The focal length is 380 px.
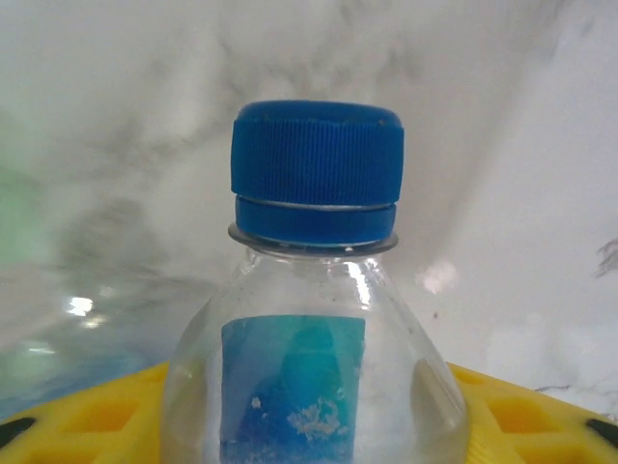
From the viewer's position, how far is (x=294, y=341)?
0.07 m

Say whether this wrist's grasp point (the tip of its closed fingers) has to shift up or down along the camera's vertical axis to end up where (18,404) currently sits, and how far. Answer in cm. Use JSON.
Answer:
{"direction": "down", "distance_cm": 3.0}

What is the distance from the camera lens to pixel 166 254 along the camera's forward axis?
14.0 centimetres

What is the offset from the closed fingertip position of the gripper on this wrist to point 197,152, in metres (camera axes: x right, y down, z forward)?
(-0.040, -0.065, 0.041)

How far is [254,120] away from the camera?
2.98 inches

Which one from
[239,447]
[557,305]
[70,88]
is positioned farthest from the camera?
[557,305]

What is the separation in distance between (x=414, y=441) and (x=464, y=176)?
9.7cm

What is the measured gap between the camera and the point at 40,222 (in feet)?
0.45

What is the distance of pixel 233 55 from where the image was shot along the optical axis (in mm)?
129

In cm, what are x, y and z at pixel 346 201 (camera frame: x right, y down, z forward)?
(0.7, -0.7, 7.4)

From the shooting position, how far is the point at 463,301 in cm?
14.7

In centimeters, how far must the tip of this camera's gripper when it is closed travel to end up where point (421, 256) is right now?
7.1

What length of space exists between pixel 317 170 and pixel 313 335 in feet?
0.11

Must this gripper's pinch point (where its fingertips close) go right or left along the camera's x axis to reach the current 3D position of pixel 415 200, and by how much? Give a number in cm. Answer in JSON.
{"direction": "right", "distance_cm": 3.9}

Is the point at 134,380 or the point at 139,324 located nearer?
the point at 134,380

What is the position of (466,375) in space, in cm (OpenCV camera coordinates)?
(3.4, 3.1, 8.2)

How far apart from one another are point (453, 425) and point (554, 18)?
5.48 inches

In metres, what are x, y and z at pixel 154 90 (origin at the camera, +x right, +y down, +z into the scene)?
(-0.053, -0.050, 0.130)

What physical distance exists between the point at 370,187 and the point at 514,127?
0.09 meters

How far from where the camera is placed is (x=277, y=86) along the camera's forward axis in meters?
0.13

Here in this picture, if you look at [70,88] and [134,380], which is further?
[70,88]

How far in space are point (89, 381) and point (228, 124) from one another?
0.369 feet

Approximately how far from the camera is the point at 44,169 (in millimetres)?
133

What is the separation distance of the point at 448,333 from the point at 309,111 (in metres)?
0.11

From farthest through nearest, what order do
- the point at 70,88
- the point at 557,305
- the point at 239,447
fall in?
1. the point at 557,305
2. the point at 70,88
3. the point at 239,447

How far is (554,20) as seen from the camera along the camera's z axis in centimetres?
13.1

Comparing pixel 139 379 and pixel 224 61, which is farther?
pixel 224 61
